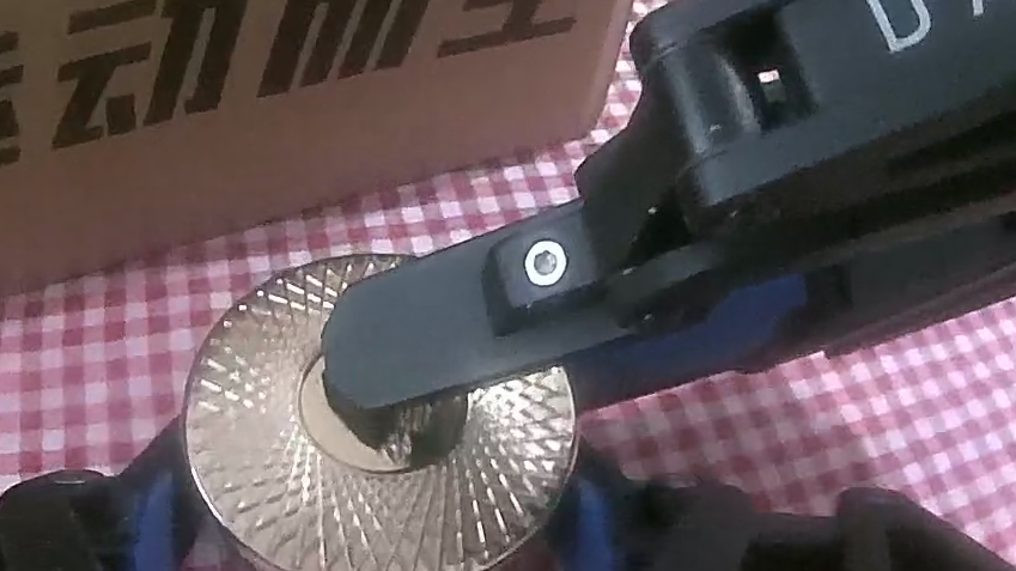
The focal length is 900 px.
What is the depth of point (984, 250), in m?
0.106
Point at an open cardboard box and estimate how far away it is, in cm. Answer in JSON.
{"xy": [85, 13], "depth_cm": 13.7}
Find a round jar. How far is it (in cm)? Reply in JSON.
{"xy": [381, 480], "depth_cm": 11.5}
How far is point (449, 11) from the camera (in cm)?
17.0
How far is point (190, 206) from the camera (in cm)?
18.1
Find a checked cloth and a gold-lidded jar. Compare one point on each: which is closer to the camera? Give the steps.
Checked cloth: at (780, 444), depth ~ 16.5 cm
Gold-lidded jar: at (293, 480), depth ~ 11.6 cm
Comparison: 11.6 < 16.5
Closer to the camera: gold-lidded jar
